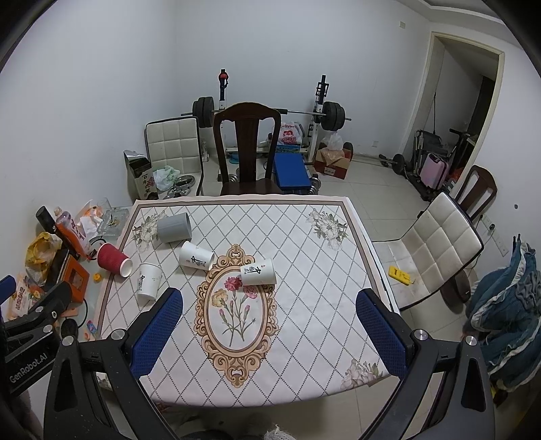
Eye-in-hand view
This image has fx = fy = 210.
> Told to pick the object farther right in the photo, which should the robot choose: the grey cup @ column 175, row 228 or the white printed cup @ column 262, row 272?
The white printed cup.
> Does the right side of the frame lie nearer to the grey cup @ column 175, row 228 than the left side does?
No.
